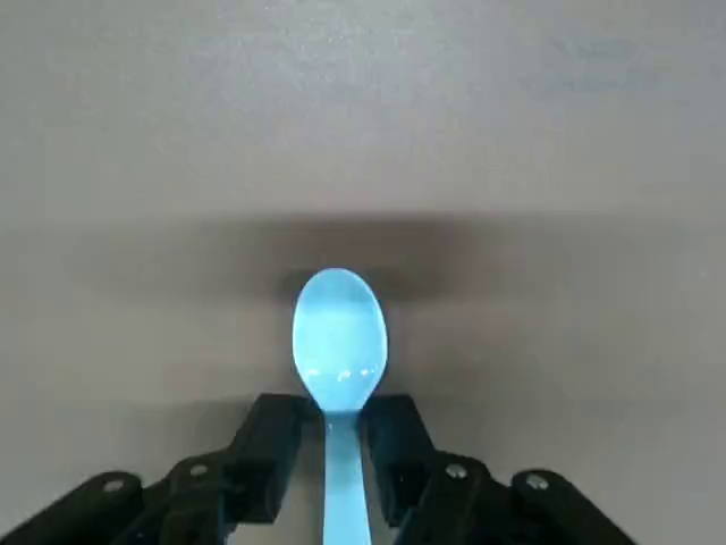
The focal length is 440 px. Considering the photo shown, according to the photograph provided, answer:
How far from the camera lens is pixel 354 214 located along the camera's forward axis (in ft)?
0.479

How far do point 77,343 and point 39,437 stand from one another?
0.046 meters

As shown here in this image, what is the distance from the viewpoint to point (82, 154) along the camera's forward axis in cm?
14.3

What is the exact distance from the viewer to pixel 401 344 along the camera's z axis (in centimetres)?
15.7

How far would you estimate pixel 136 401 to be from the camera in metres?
0.167

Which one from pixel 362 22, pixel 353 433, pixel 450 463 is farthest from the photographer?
pixel 353 433

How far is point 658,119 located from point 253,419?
153 mm

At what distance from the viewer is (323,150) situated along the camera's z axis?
0.141 meters

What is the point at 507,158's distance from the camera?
140 millimetres

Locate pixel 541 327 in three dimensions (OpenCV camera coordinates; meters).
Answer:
(0.062, 0.018, 0.155)

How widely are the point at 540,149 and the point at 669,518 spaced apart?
0.513 feet

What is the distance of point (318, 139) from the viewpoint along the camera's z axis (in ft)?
0.459

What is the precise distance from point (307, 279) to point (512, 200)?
7.3cm

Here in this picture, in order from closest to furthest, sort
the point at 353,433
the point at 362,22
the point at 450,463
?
the point at 450,463, the point at 362,22, the point at 353,433

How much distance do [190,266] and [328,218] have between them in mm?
51

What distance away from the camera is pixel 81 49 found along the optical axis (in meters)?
0.135

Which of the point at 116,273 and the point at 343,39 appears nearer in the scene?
the point at 343,39

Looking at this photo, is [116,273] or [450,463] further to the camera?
[116,273]

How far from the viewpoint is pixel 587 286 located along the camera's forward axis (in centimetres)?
15.1

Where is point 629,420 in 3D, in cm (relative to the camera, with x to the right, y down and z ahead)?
(9.9, 5.4, 16.4)

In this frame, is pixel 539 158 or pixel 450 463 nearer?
pixel 450 463

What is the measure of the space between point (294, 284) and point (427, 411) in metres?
0.068

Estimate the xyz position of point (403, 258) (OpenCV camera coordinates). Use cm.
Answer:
(1.2, -0.6, 14.9)
